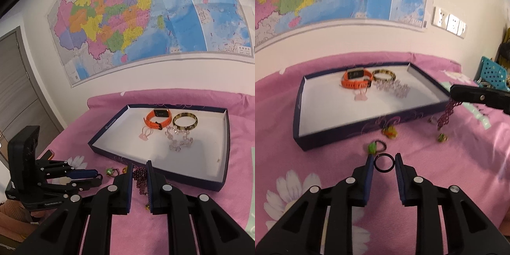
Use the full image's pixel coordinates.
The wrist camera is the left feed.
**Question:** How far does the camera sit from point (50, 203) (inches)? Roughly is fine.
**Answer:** Around 4 inches.

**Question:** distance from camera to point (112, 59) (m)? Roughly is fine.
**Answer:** Around 0.41 meters.

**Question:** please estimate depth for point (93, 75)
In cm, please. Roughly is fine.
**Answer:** Around 53 centimeters.

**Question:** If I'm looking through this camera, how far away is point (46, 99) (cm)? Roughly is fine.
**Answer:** Around 118 centimeters.

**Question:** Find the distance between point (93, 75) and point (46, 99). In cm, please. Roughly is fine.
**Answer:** Around 103 centimeters.

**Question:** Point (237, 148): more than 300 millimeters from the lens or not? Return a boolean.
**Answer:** False

